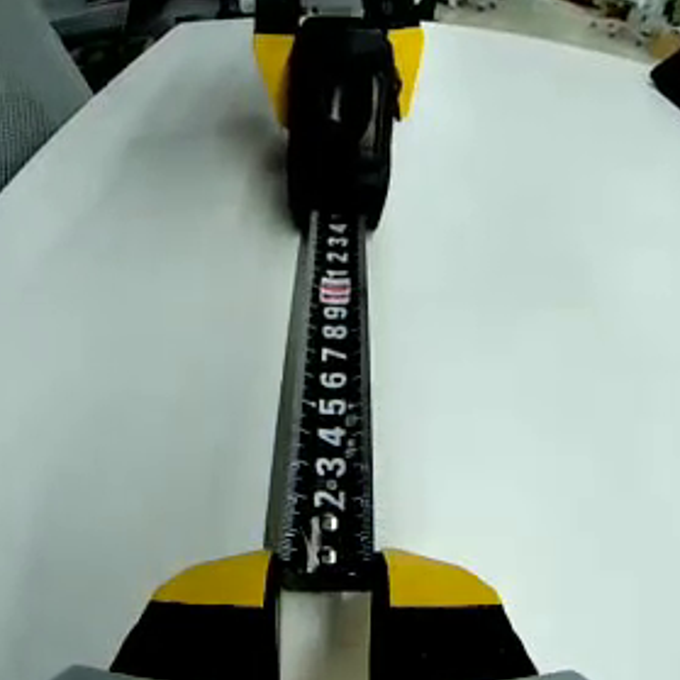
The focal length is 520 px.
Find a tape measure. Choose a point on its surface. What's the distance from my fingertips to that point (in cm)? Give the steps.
Where the fingertips would meet: at (345, 531), depth: about 12.5 cm
Tape measure: at (330, 513), depth: about 12.5 cm
Ahead = object depth - fingertip depth = 12.5 - 12.5 = 0.0 cm
Right of the fingertips: about -0.4 cm
Down from the fingertips: about -0.6 cm
Straight-line distance = sqrt(ahead^2 + right^2 + down^2) = sqrt(0.0^2 + (-0.4)^2 + (-0.6)^2) = 0.7 cm
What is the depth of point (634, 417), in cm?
16.5
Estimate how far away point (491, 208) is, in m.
0.254
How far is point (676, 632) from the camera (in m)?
0.107
